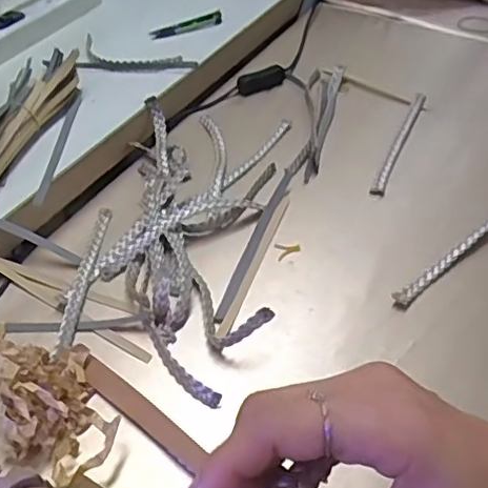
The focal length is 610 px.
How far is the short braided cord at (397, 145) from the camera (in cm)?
65.1
